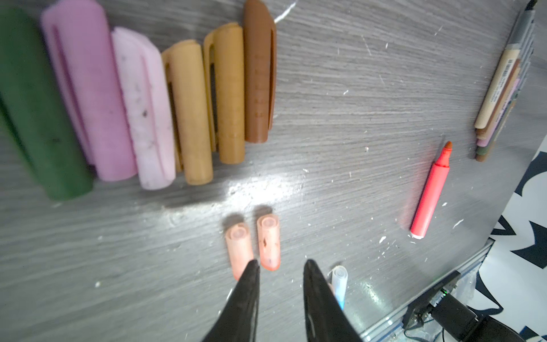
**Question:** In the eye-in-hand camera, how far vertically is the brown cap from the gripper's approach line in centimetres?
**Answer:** 7.8 up

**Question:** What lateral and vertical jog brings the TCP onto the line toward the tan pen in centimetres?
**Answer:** 24.9 to the right and 6.6 up

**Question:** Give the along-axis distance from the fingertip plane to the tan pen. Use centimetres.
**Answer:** 16.4

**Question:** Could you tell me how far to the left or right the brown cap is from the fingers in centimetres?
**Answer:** 0.9 to the left

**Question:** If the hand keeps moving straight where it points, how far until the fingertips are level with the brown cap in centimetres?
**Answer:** 3.3

